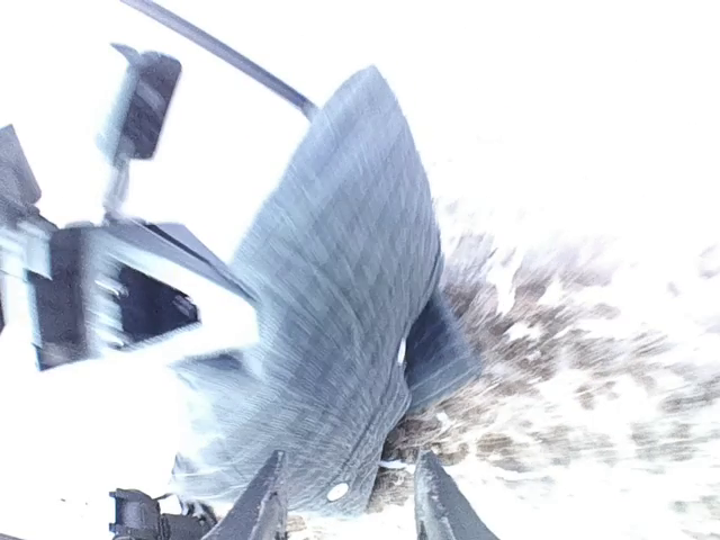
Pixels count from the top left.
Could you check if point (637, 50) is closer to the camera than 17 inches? yep
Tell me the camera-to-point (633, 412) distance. Point (633, 412) sits 6.7 inches from the camera.
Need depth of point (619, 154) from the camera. Point (619, 154) has a depth from the camera of 9.2 inches.
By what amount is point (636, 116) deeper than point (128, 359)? Point (636, 116) is farther from the camera than point (128, 359) by 3.5 inches.
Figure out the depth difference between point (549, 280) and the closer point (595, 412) Behind point (595, 412), at a greater camera distance, sits point (549, 280), by 2.4 inches.
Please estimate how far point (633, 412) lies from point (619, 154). Going straight from point (633, 412) to point (619, 154) covers 7.3 inches.
